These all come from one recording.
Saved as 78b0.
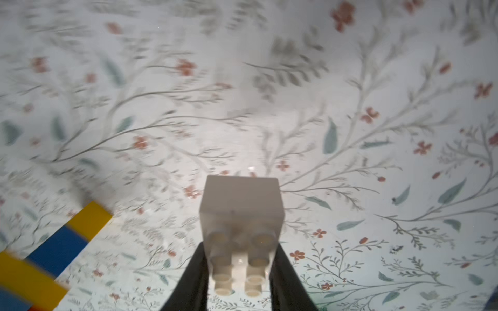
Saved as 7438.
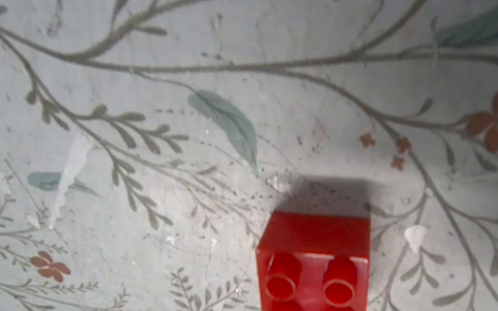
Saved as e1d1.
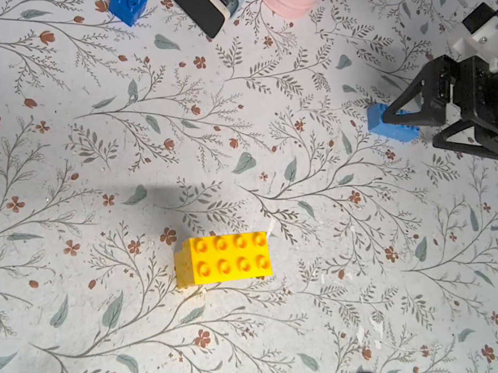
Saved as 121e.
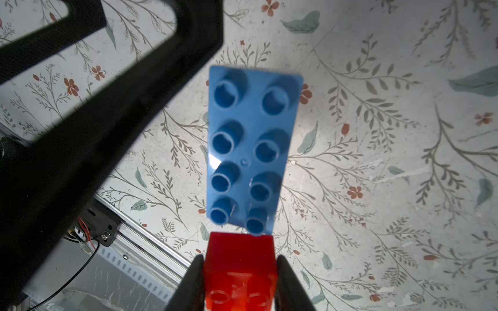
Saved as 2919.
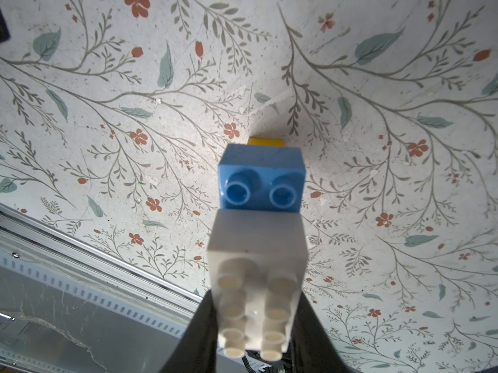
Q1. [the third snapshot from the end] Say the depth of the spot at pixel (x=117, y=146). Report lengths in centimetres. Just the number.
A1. 35.1

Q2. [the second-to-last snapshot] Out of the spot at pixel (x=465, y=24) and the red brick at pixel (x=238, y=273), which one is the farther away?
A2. spot at pixel (x=465, y=24)

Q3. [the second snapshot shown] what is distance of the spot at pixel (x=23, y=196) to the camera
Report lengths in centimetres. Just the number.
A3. 14.4

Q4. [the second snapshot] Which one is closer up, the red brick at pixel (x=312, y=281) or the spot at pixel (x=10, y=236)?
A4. red brick at pixel (x=312, y=281)

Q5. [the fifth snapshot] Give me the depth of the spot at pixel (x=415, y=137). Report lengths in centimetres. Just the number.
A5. 17.3

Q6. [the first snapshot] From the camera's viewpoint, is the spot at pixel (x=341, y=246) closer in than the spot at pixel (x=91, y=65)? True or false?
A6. False.

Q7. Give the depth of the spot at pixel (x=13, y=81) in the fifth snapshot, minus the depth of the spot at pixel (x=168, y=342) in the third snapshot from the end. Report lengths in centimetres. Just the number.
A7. -13.7

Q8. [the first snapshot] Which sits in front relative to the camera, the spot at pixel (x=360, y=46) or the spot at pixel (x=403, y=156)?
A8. spot at pixel (x=360, y=46)

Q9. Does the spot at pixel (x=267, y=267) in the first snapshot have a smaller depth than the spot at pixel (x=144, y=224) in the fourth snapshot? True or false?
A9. True.

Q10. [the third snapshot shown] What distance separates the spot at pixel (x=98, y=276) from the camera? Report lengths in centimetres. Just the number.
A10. 30.9

